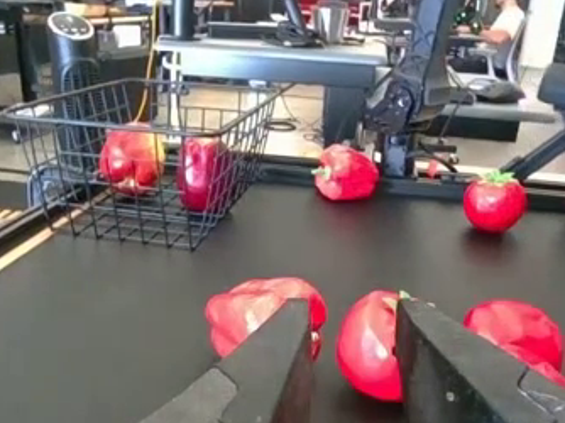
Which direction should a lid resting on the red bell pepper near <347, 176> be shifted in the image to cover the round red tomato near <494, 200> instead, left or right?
Right
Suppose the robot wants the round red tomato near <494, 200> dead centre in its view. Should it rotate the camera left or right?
Right
